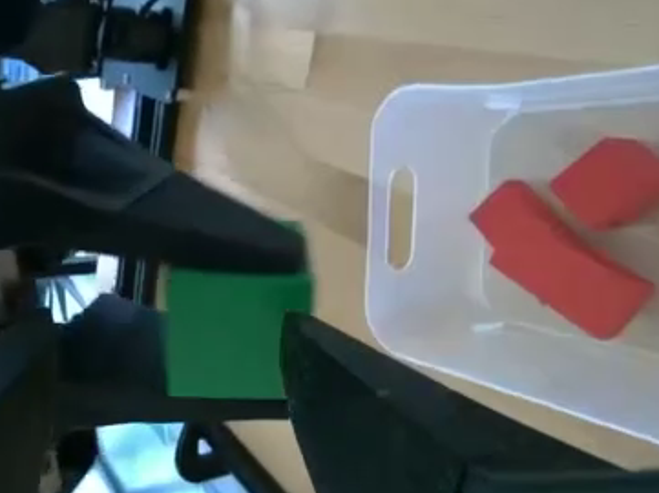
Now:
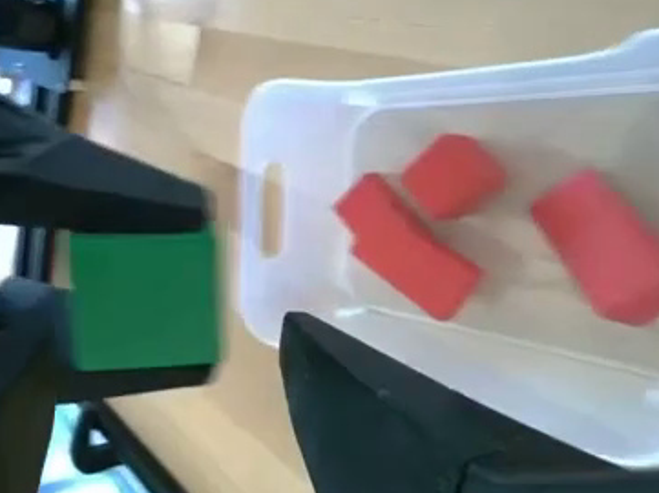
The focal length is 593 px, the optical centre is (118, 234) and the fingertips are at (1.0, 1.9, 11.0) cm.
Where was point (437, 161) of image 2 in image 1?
[595, 167]
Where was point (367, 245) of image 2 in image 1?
[509, 257]
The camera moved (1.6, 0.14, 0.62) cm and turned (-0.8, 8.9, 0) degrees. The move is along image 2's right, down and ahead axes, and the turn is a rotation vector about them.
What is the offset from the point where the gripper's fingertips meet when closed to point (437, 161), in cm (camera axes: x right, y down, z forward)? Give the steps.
Match in image 1: (595, 167)
Lens distortion: small, but the parallax is too slight for a reliable depth
Estimated depth ≈ 28.4 cm
Right of the camera = (x − centre x) × depth / focal length = (437 − 118) × 28.4 / 593 = 15.3 cm
Down from the camera = (y − centre y) × depth / focal length = (161 − 234) × 28.4 / 593 = -3.5 cm
Offset = (right, down, depth) − fingertips = (15.3, -3.5, 28.4) − (1.0, 1.9, 11.0) = (14.3, -5.4, 17.4) cm
Would closing now pinch that exact spot? no
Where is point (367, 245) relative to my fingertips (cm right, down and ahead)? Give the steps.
Match in image 1: (509, 257)
Lens distortion: small, but the parallax is too slight for a reliable depth
Estimated depth ≈ 32.1 cm
Right of the camera = (x − centre x) × depth / focal length = (367 − 118) × 32.1 / 593 = 13.5 cm
Down from the camera = (y − centre y) × depth / focal length = (245 − 234) × 32.1 / 593 = 0.6 cm
Offset = (right, down, depth) − fingertips = (13.5, 0.6, 32.1) − (1.0, 1.9, 11.0) = (12.5, -1.3, 21.1) cm
Would closing now pinch that exact spot? no
